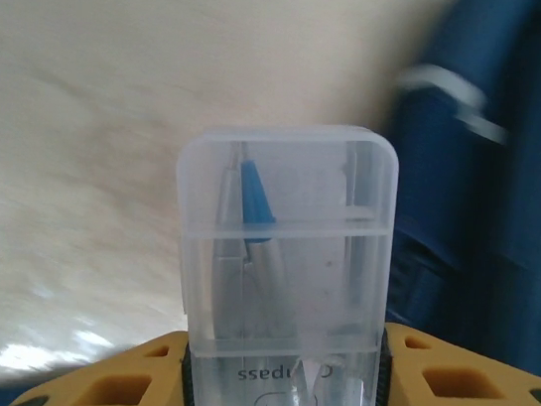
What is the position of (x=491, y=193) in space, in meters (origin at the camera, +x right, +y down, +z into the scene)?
(0.106, -0.005, 0.182)

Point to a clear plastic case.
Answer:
[288, 268]

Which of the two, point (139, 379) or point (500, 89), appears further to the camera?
point (500, 89)

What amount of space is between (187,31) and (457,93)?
0.131 meters

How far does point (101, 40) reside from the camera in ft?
0.537

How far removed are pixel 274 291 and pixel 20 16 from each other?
0.152 metres

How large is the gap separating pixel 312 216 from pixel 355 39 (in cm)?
17.5

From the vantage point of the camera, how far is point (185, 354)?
8.0 cm

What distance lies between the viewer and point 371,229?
0.251ft

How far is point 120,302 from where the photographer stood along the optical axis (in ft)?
0.583

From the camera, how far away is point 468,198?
187mm

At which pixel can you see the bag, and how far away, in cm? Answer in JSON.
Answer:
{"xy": [502, 218], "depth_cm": 17.4}

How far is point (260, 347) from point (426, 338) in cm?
3.6

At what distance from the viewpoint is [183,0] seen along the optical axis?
0.176 meters

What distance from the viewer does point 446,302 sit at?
18.2 cm

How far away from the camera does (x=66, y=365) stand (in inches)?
6.71

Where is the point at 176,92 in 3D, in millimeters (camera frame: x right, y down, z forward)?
(-43, -51, 179)

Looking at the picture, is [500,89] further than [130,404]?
Yes
